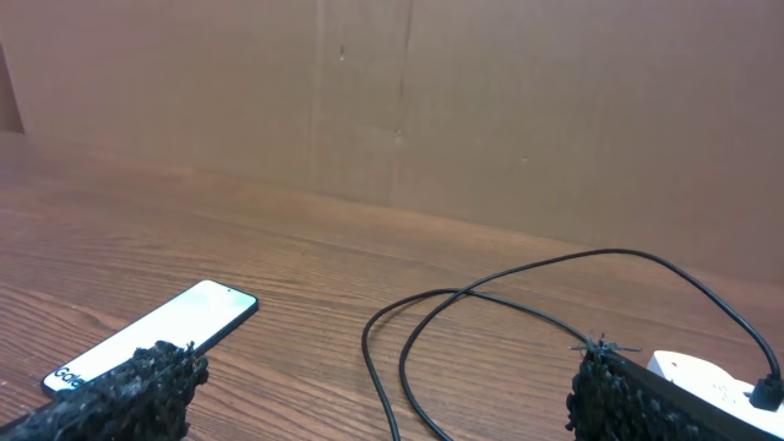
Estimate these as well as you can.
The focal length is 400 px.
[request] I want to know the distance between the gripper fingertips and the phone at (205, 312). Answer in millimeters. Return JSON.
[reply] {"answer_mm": 330}
